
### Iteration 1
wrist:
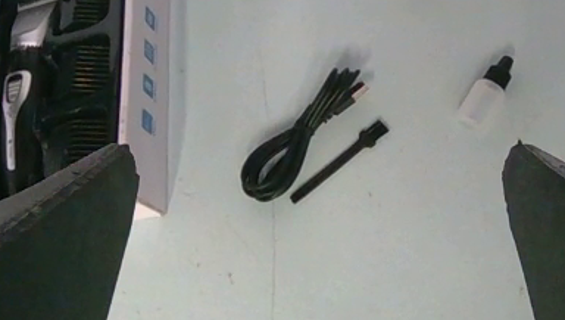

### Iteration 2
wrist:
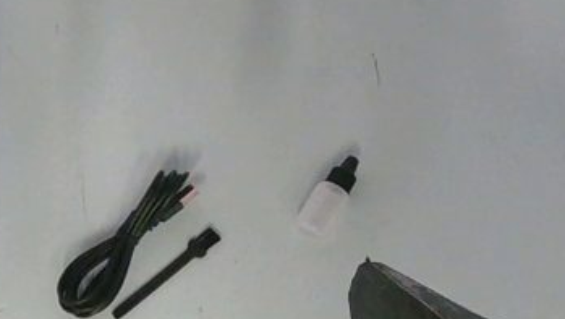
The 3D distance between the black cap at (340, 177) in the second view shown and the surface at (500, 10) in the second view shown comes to 15.8 cm.
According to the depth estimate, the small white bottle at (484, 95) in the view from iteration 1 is 39.7 cm from the camera.
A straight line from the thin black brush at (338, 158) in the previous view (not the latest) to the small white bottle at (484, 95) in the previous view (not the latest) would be 10.4 cm long.
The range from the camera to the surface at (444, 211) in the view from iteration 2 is 41.9 cm.
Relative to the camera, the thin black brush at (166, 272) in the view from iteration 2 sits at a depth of 41.5 cm.
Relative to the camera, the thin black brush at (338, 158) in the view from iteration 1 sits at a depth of 42.8 cm.
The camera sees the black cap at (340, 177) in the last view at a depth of 42.1 cm.
